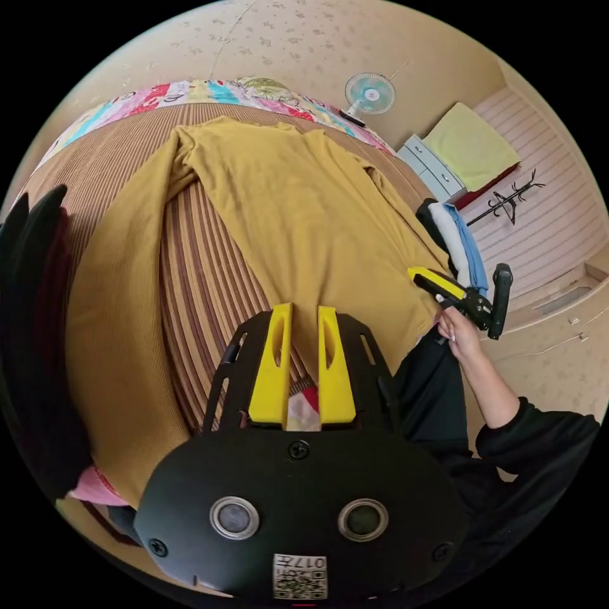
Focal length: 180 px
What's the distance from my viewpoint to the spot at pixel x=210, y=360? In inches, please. 5.6in
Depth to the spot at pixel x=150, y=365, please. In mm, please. 114mm
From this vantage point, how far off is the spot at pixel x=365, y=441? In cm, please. 4.7cm
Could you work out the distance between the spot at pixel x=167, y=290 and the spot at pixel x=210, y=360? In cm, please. 8.1cm
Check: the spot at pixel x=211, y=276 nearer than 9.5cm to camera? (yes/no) no
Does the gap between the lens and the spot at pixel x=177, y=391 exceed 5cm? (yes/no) yes
